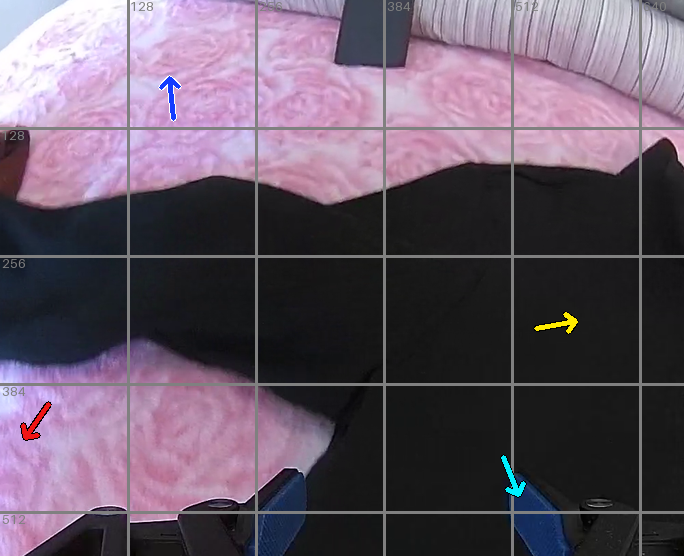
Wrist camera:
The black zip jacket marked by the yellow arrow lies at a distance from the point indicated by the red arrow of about 352 millimeters.
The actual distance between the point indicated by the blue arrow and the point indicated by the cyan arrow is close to 527 millimeters.
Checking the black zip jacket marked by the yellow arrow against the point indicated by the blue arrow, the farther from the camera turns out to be the point indicated by the blue arrow.
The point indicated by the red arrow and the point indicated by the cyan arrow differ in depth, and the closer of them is the point indicated by the cyan arrow.
